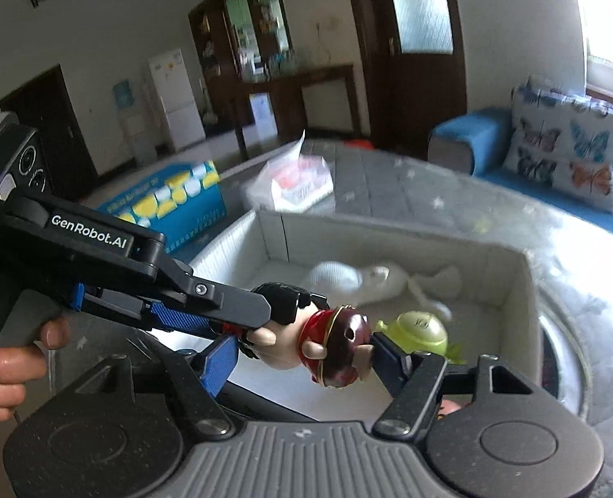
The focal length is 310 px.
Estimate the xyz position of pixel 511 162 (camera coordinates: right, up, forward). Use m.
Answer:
(0.944, 0.411, 1.148)

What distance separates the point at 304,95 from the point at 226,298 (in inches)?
118.17

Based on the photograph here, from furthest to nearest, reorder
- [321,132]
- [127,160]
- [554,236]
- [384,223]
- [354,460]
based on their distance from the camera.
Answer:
[127,160] → [321,132] → [554,236] → [384,223] → [354,460]

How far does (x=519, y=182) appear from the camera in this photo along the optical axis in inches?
41.57

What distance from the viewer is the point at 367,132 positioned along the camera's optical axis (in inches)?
96.94

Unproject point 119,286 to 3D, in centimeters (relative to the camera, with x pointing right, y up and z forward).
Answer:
(-8.5, -1.6, 12.0)

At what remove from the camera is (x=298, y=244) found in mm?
336

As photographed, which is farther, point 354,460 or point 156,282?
point 156,282

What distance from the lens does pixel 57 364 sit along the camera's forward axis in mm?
284

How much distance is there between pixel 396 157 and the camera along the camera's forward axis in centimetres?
58.7

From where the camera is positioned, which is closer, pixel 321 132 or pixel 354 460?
pixel 354 460

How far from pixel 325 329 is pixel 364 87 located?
2499mm

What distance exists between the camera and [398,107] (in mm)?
2213

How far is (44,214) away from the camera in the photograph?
0.09 metres

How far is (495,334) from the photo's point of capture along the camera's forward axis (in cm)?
23.3

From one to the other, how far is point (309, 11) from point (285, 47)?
2.249ft

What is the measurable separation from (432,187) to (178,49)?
441.0 cm

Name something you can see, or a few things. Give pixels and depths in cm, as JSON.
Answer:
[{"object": "white box", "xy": [510, 274], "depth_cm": 23.1}]
